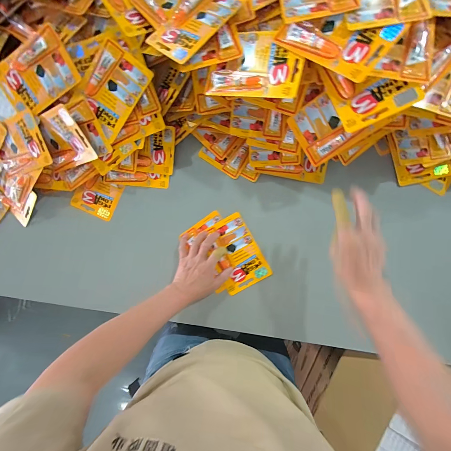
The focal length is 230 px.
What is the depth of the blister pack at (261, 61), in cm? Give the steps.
Edges: (211, 70), (303, 70)
Physical size ≈ 15.6 cm
Apparent size = 303 − 211 = 92 px
Depth = focal length × physical size / apparent size = 230 × 15.6 / 92 = 39.0 cm
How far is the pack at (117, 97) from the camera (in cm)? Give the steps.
Edges: (145, 65), (103, 133)
Physical size ≈ 15.6 cm
Apparent size = √((145 − 103)² + (133 − 65)²) = 80 px
Depth = focal length × physical size / apparent size = 230 × 15.6 / 80 = 44.9 cm
